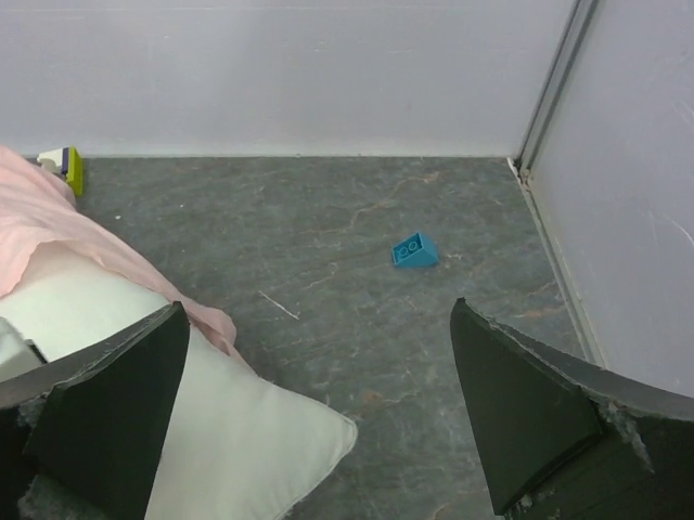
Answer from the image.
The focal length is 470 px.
distance between pixel (x=577, y=486) and the small blue brick at (x=413, y=248)	567mm
depth of pixel (x=196, y=172)	776mm
depth to the small blue brick at (x=413, y=248)	641mm
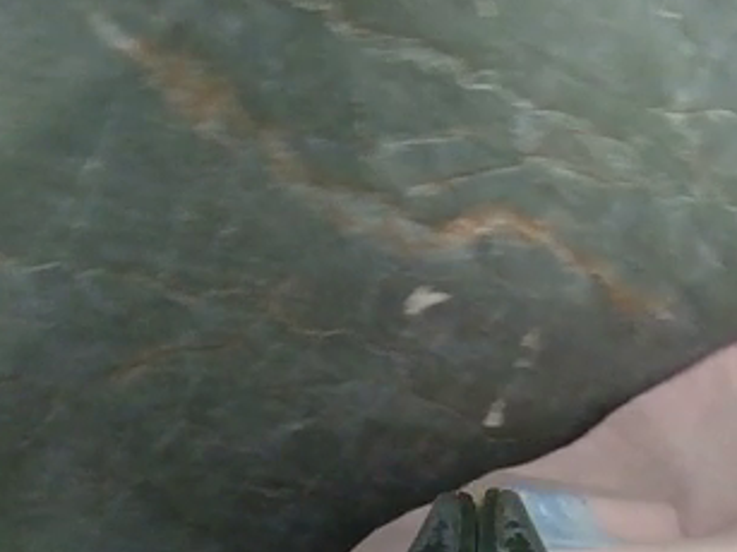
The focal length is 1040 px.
distance between pixel (x=327, y=54) and pixel (x=142, y=253)	56mm
depth of pixel (x=114, y=188)	212mm
depth to pixel (x=596, y=402)	300mm
